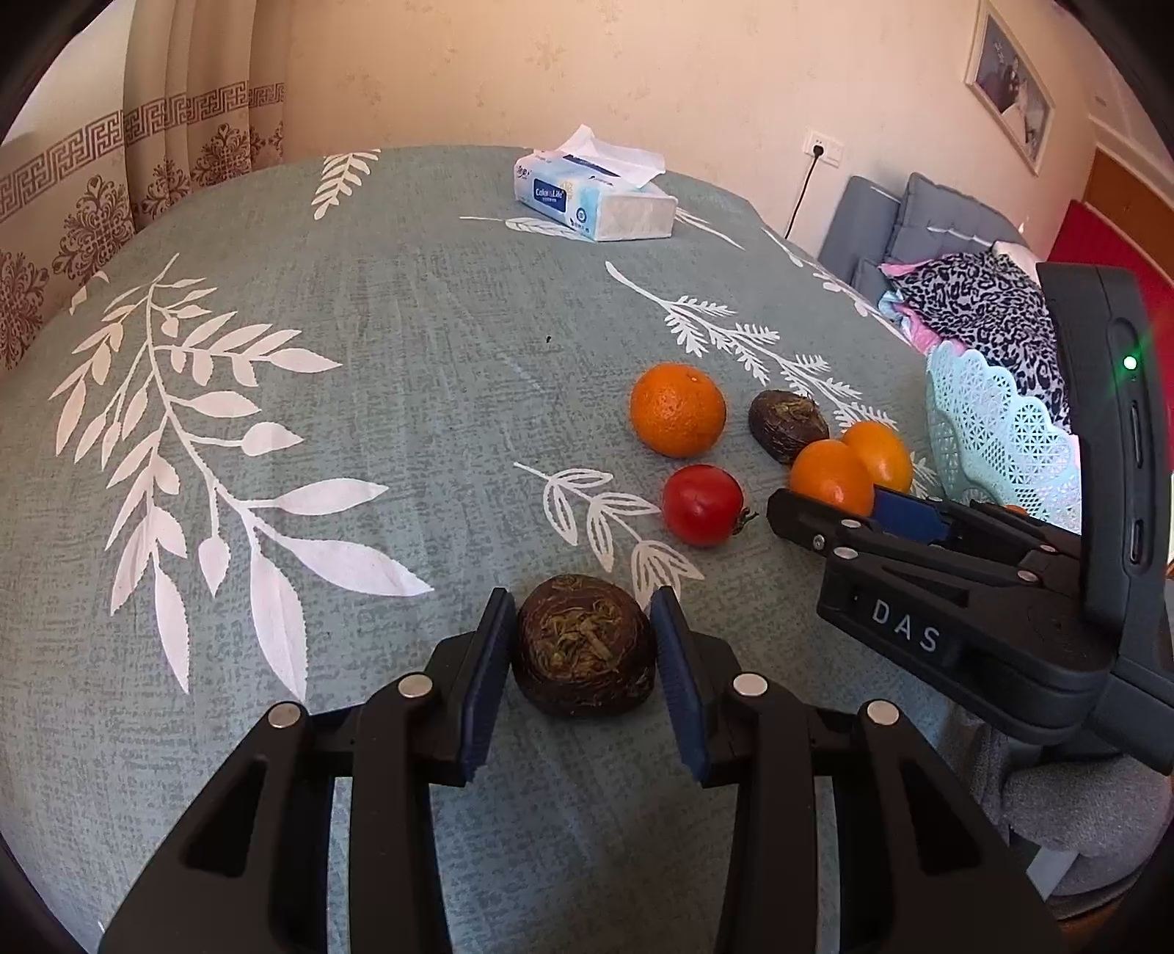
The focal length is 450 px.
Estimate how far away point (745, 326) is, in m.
0.276
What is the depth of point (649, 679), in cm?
10.7
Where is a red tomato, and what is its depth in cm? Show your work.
Location: (703, 501)
Endpoints: (683, 467), (721, 541)
Size in the image = √((721 − 683)² + (541 − 467)²) = 83 px
True size ≈ 2.8 cm
Distance from the camera = focal length × true size ÷ size in the image = 450 × 2.8 ÷ 83 = 15.2 cm
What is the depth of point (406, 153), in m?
0.364
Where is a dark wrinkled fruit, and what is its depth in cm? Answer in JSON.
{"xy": [585, 650], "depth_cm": 10.3}
